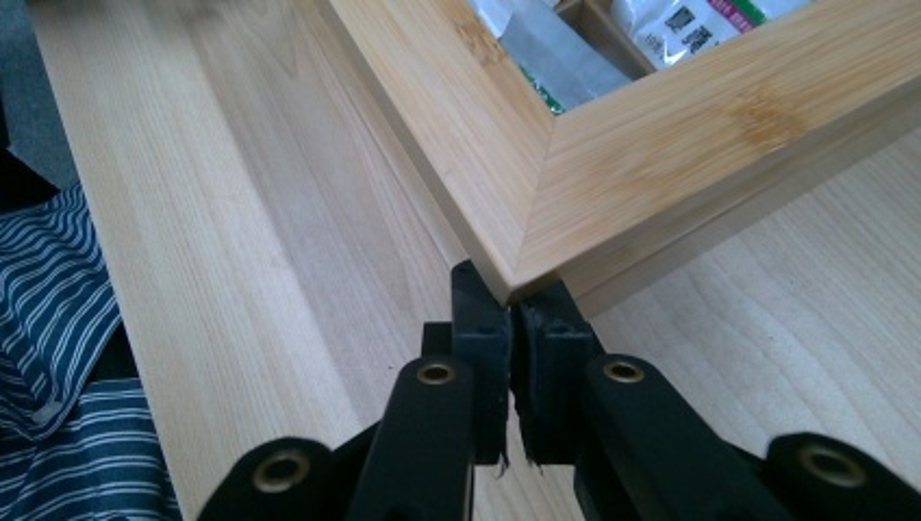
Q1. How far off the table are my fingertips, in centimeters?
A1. 8.4 centimetres.

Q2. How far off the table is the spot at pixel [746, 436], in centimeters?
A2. 0.0 centimetres.

